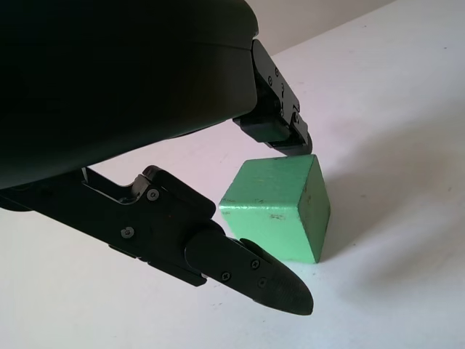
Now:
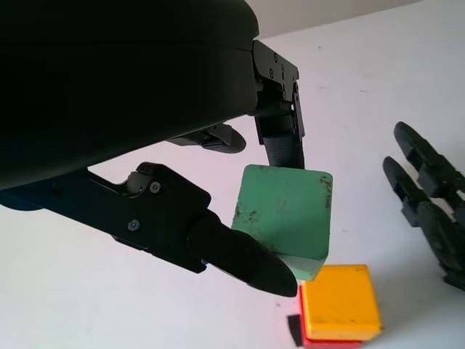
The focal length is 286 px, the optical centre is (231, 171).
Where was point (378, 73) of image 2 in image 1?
out of view
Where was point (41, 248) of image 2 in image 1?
[56, 292]
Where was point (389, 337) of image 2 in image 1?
out of view
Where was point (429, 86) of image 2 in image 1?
out of view
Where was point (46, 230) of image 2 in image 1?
[67, 266]
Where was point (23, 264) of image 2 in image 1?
[27, 323]
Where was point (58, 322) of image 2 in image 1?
out of view
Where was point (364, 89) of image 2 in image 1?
out of view
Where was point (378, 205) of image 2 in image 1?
out of view
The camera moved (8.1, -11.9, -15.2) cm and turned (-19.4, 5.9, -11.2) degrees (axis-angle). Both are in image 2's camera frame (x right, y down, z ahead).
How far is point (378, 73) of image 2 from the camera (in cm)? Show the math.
Same point in image 1: out of view, so can't triangulate
Depth ≈ 43.9 cm
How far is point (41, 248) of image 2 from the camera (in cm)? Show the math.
Same point in image 1: (56, 292)
Lens distortion: small
With the camera's turn undone = (56, 292) rotated by (19.4, -5.9, 11.2) degrees = (14, 155)
Disparity in y = 155 - 248 = -93 px
Pixels from centre = 155 - 171 = -16 px
Depth = (focal length * move down - pixels from centre * move ahead) / disparity = (286 * (-11.9) - (-16) * (-15.2)) / (-93) = (-3403.4 - 243.2) / (-93) = -3646.6 / (-93) = 39.2 cm
